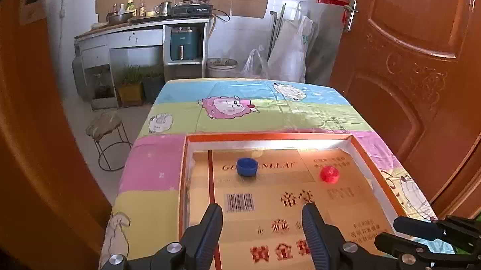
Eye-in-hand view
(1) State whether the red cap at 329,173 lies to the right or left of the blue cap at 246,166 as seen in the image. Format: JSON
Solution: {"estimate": "right"}
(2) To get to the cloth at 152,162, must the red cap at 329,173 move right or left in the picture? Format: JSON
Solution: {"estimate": "left"}
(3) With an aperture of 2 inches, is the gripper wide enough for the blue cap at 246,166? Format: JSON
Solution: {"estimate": true}
